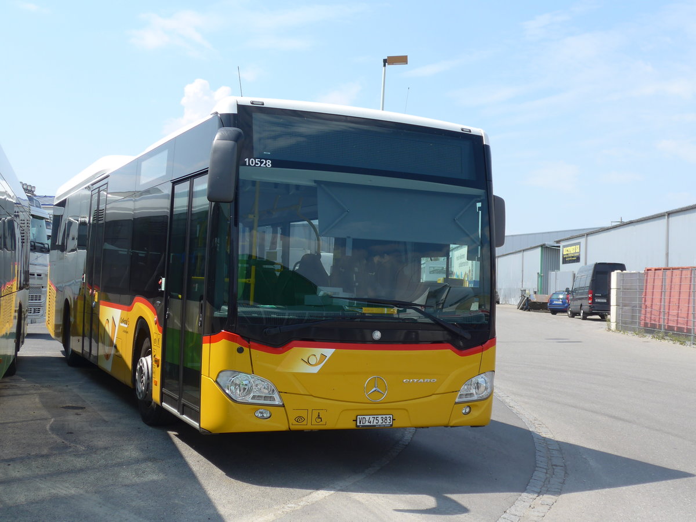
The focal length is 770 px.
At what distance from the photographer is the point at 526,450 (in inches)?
300

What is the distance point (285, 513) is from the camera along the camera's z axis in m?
5.18

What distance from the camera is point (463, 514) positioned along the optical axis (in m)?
5.31

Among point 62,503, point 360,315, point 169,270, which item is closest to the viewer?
point 62,503

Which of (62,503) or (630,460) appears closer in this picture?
(62,503)

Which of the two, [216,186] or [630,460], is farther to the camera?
[630,460]

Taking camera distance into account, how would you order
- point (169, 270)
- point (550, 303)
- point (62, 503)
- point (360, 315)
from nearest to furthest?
point (62, 503) < point (360, 315) < point (169, 270) < point (550, 303)

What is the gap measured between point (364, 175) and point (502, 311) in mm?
44780

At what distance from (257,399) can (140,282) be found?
3.10 metres

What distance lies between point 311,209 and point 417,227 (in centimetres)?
95

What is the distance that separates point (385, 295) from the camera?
249 inches

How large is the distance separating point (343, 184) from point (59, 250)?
9407mm

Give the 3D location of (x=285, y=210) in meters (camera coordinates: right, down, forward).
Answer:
(-0.51, -0.40, 6.17)

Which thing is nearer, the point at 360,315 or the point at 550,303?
the point at 360,315

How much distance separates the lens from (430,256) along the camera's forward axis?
6.54 meters

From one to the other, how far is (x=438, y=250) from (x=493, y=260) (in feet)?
1.89

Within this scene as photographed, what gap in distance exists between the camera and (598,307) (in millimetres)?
36281

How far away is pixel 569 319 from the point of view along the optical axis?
37.8m

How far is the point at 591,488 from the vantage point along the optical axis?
20.4 feet

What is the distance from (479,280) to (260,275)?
6.48ft

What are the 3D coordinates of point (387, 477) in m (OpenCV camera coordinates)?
(0.32, 1.77, 6.25)

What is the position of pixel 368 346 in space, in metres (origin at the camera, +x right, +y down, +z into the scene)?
(0.16, 0.69, 6.22)

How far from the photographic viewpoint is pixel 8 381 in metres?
11.0
